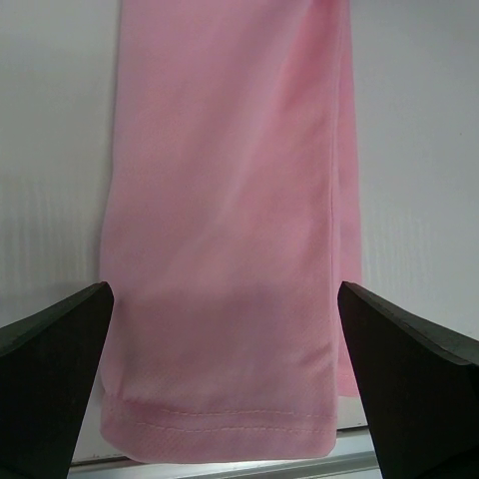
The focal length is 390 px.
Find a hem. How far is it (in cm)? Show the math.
Pixel: (226, 424)
Edges: (101, 426), (330, 449)
Size in pixels = sqrt((330 - 101)**2 + (449 - 426)**2) = 230 px
True size ~ 10.0 cm
Distance from the camera = focal length * true size / size in pixels = 390 * 10.0 / 230 = 17.0 cm
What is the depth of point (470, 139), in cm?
23.0
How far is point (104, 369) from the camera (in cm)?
16.5
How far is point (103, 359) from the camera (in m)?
0.17
